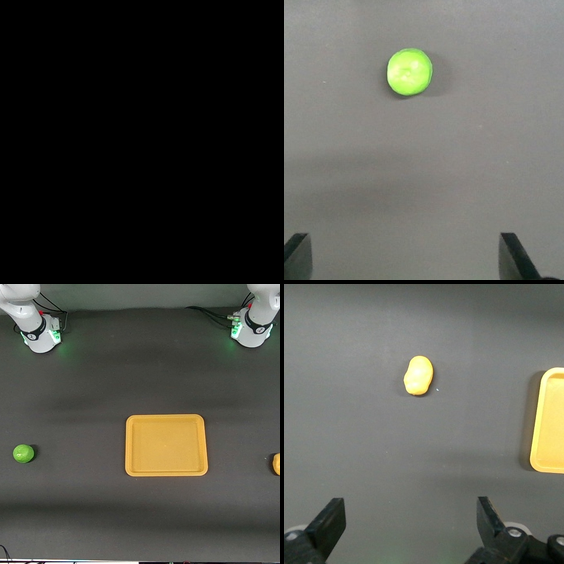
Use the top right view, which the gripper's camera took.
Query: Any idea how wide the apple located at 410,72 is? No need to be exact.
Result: approximately 7 cm
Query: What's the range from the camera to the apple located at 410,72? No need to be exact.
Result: approximately 48 cm
